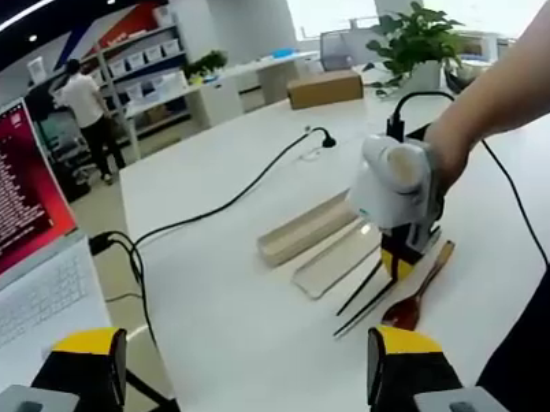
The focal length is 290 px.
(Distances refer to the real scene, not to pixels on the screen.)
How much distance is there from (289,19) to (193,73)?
201.4 cm

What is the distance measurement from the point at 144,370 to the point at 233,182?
3.832ft

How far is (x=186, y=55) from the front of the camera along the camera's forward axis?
15.676 ft

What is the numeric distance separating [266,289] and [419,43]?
107.2 centimetres

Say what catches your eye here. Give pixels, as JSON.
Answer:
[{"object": "black cable", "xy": [226, 203]}]

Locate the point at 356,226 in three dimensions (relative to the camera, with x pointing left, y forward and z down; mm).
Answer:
(-131, 453, 33)

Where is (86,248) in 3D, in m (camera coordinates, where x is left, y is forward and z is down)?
(0.270, 0.350, 0.064)

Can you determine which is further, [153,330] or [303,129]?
[303,129]

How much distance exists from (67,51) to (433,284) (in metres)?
6.306

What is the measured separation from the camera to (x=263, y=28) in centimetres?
461.9

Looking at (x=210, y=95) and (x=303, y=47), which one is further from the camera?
(x=303, y=47)

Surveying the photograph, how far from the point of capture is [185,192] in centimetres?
70.4

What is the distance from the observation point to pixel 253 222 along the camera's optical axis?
1.751 feet

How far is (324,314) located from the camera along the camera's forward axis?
0.335m

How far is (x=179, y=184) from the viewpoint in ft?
2.474

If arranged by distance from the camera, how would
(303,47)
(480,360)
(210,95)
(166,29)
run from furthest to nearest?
(166,29) → (303,47) → (210,95) → (480,360)

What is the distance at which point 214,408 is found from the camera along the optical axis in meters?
0.253

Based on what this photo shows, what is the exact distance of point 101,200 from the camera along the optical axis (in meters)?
3.020
